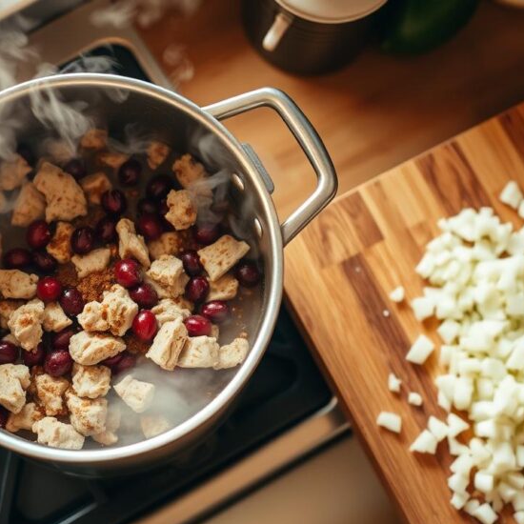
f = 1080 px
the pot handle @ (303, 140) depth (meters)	0.682
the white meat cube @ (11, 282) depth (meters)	0.762
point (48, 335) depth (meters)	0.774
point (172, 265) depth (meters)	0.760
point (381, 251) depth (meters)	0.814
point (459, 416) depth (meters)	0.791
